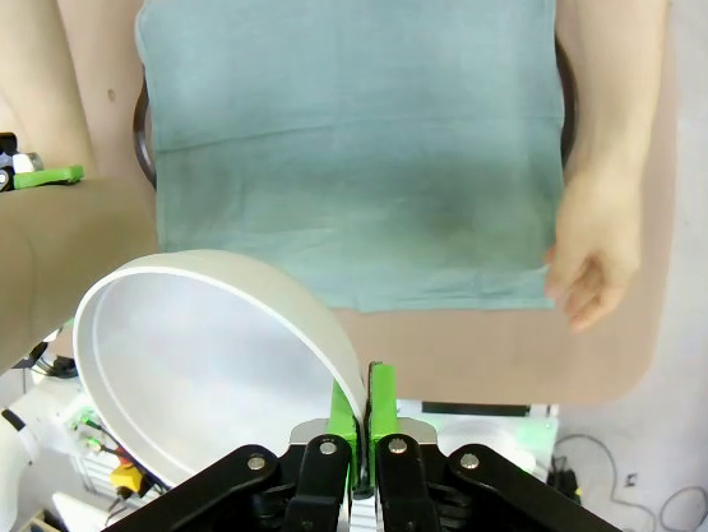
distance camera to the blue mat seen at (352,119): 16.0 in
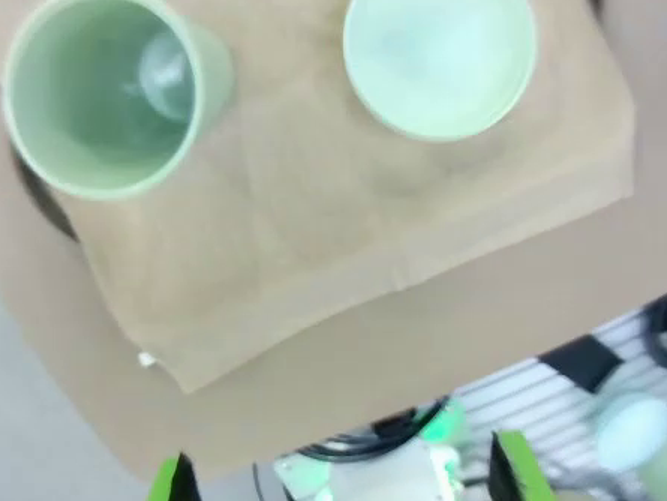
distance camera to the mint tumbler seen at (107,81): 11.4 in
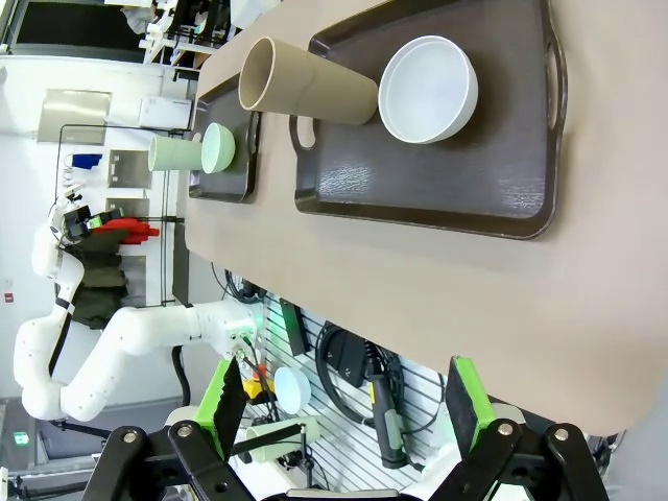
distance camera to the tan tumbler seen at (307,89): 15.1 in
